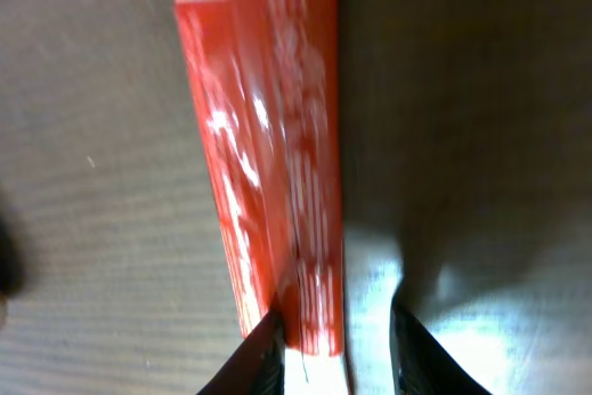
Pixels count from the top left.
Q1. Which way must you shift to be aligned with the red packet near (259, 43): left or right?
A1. Left, I think.

